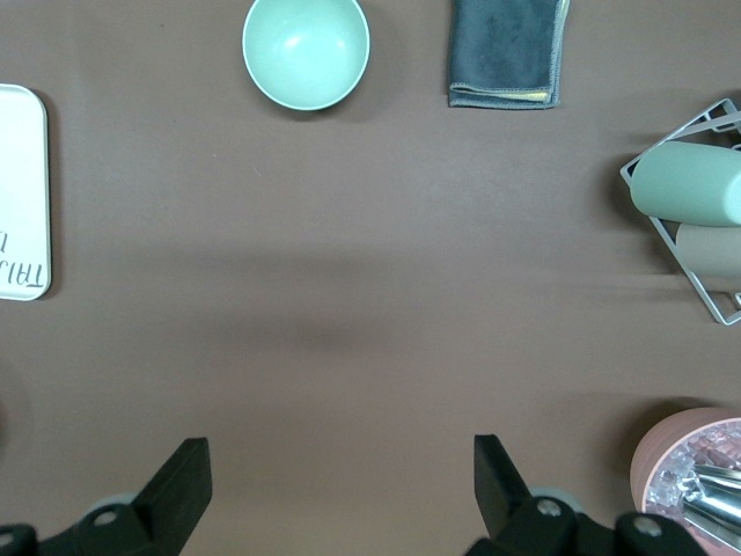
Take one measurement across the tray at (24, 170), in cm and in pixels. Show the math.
True span: about 26.6 cm
Edges: (25, 88), (25, 300)
Span in pixels = 300 - 88 = 212 px
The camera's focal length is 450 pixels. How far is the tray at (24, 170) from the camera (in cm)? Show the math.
Distance from the camera = focal length * true span / span in pixels = 450 * 26.6 / 212 = 56.5 cm
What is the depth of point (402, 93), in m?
0.522
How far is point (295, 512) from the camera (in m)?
0.609
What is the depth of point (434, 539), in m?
0.601
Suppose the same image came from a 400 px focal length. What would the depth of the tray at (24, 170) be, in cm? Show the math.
Distance from the camera = focal length * true span / span in pixels = 400 * 26.6 / 212 = 50.2 cm
